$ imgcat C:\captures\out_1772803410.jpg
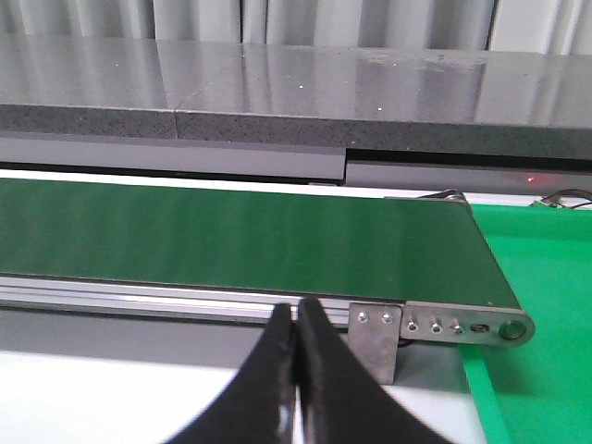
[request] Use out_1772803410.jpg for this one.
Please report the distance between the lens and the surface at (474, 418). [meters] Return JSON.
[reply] {"result_m": 0.300}
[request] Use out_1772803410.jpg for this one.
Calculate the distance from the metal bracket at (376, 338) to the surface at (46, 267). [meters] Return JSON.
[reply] {"result_m": 0.233}
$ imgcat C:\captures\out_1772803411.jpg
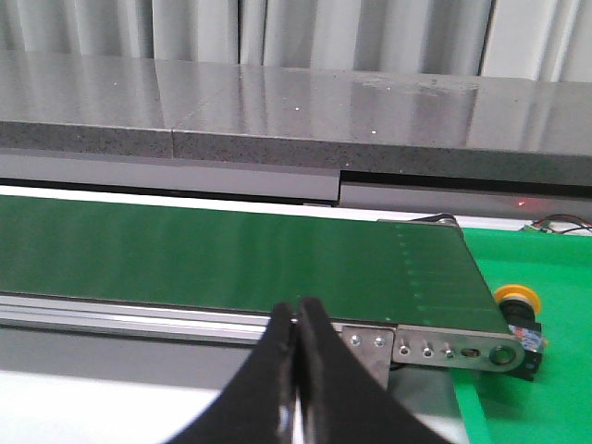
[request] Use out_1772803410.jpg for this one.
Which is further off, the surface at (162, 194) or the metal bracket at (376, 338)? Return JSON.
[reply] {"result": "surface at (162, 194)"}
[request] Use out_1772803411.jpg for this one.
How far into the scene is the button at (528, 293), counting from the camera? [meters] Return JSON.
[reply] {"result_m": 0.395}
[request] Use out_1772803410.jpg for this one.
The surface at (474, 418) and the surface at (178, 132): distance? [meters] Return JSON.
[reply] {"result_m": 0.463}
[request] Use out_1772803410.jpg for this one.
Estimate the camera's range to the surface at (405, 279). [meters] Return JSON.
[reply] {"result_m": 0.316}
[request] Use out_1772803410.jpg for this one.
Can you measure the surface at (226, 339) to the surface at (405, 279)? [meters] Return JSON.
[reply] {"result_m": 0.149}
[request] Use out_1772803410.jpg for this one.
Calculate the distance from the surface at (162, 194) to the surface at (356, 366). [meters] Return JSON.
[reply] {"result_m": 0.369}
